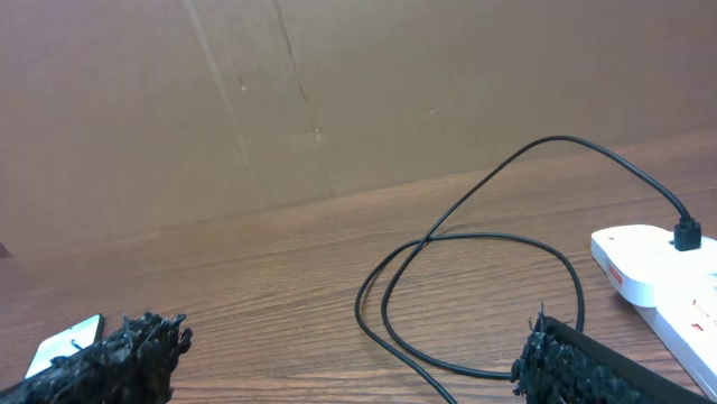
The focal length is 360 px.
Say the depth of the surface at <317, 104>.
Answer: It's roughly 60.3 cm from the lens.
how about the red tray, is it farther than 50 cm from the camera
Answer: I don't see the red tray anywhere in the frame.
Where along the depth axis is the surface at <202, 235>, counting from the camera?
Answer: It's roughly 67.3 cm from the lens.
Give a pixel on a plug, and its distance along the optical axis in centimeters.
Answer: <687, 235>, 25.6 cm
